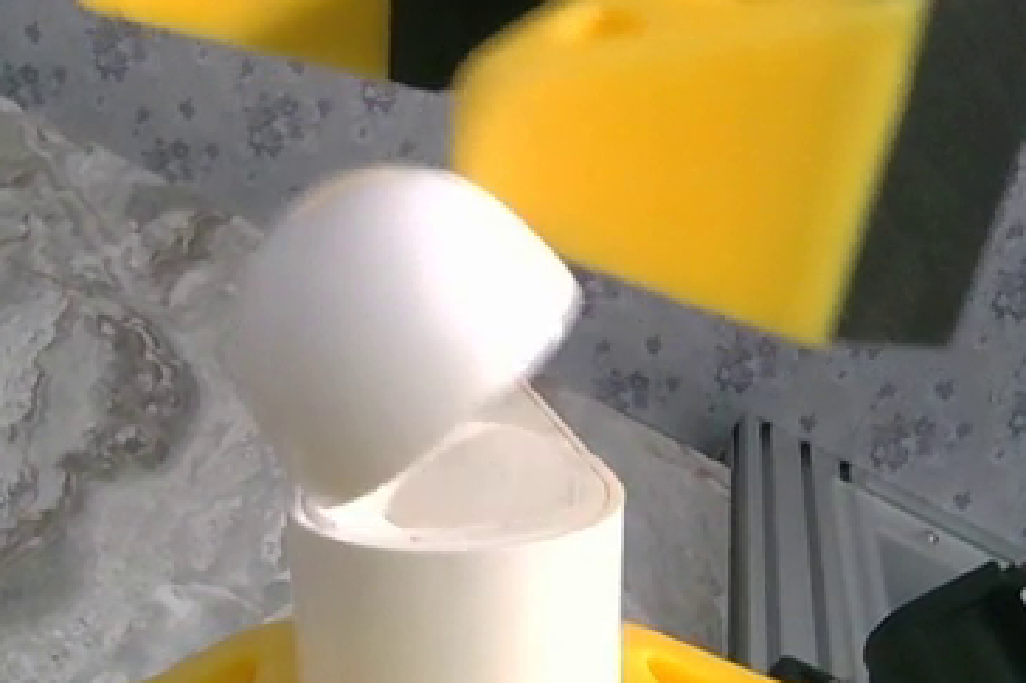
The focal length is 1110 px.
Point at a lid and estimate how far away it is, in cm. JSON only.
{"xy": [400, 302], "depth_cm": 6.2}
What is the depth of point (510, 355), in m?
0.063
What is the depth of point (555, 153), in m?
0.096
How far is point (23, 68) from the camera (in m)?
0.752
